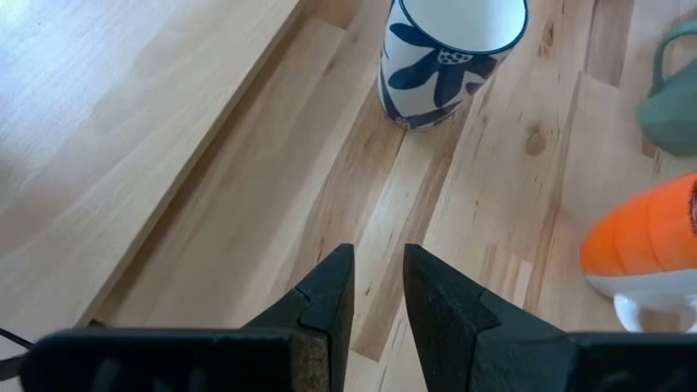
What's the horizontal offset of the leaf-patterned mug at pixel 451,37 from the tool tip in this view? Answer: Right 4.7 centimetres.
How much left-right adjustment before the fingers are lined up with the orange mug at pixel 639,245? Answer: Right 16.9 centimetres.
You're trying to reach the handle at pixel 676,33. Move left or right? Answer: Right.
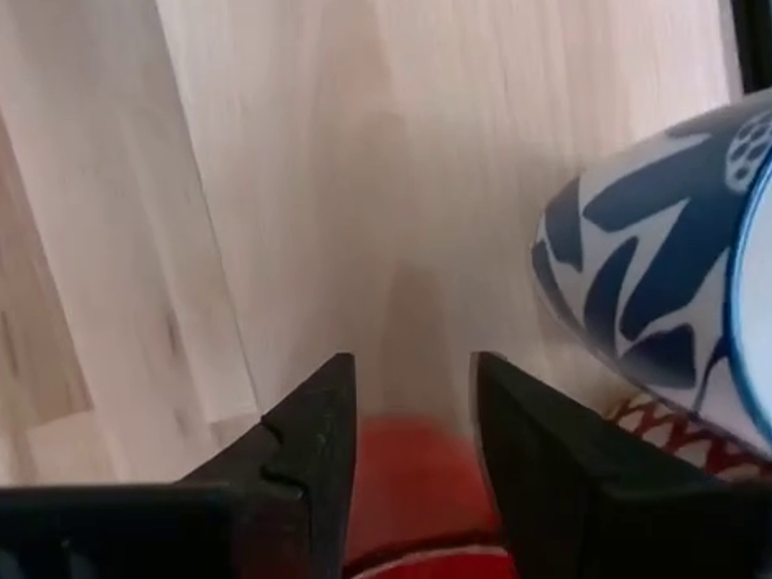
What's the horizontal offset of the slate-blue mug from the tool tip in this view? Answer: Right 4.9 centimetres.
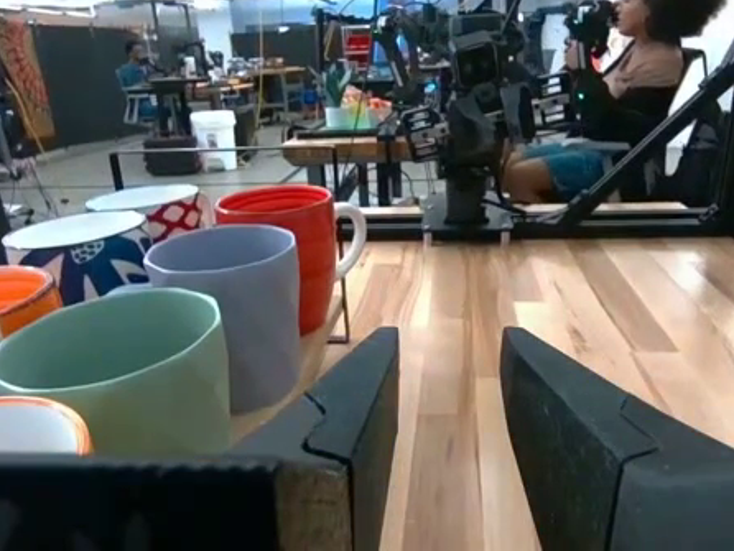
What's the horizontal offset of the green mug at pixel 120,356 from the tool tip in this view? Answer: Left 15.0 centimetres.
